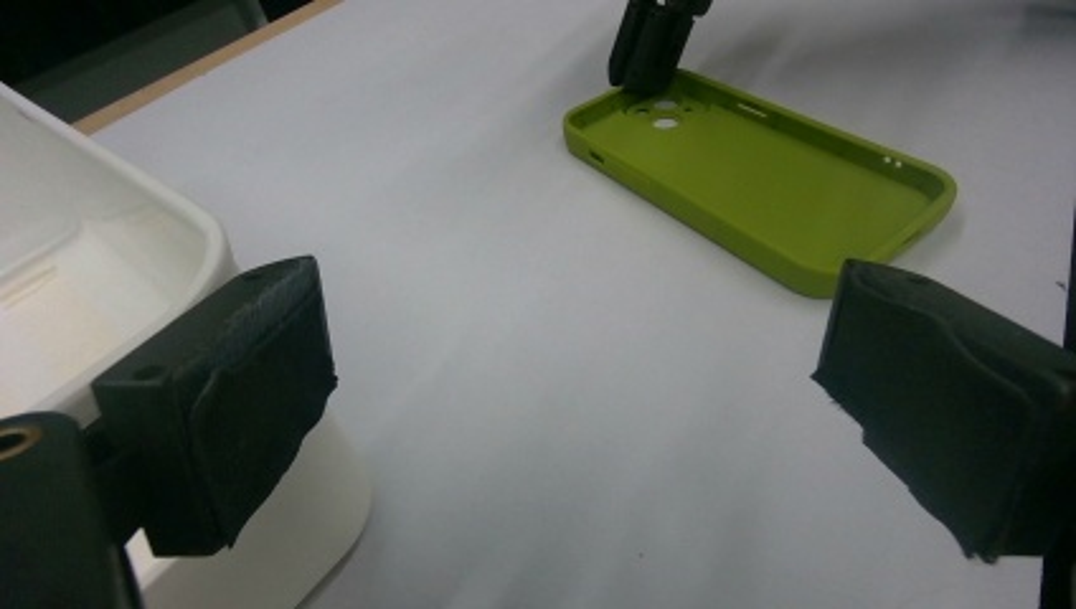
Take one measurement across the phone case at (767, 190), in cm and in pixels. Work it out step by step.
Physical size ≈ 15.9 cm
Edges: (566, 114), (910, 245)
Size in pixels = √((910 - 566)² + (245 - 114)²) = 368 px
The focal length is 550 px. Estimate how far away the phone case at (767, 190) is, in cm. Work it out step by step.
Depth = focal length × physical size / size in pixels = 550 × 15.9 / 368 = 23.8 cm
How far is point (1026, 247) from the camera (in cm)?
19.5
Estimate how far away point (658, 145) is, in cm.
25.9
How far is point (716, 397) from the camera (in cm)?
17.0
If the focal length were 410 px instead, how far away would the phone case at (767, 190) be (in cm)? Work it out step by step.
Depth = focal length × physical size / size in pixels = 410 × 15.9 / 368 = 17.7 cm
